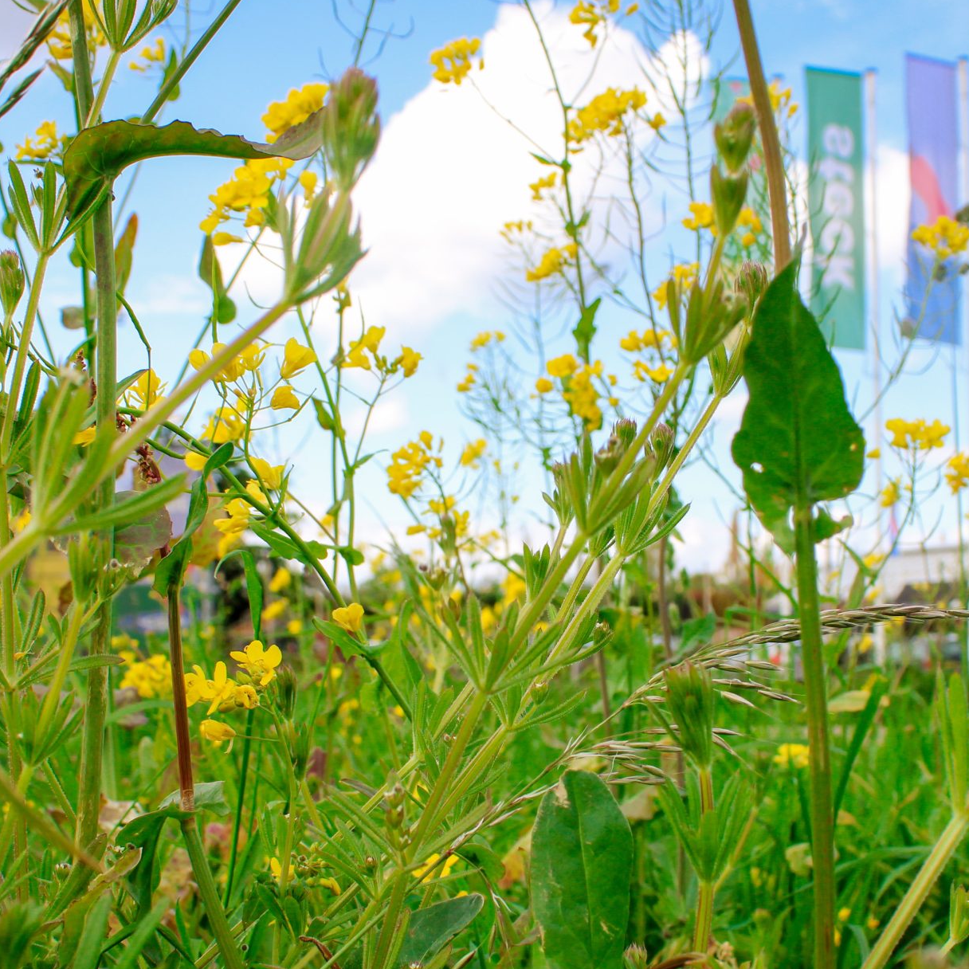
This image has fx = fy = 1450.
At what distance from the camera does the green foliage at 794,413 appear in cm?
=> 31.7 centimetres
What's the straight distance from the green foliage at 794,413 over to the surface at 566,925 in cm?
=> 14.7 centimetres
Can you tell how far the green leaf at 582,901 is from the camera in cm?
=> 37.8 centimetres
How far away does the surface at 266,904 sit from the point where this was shot in cm?
=> 47.1 centimetres
Is it the case that the hairy plant stem at 818,806 is closer to the camera than the surface at 558,843?
=> Yep
What's the spatial distance between the hairy plant stem at 818,806 and the green leaf at 582,901 in cm?
=> 8.7 centimetres
Verify: the surface at 147,558 has smaller depth from the camera than the surface at 566,925.
=> Nope
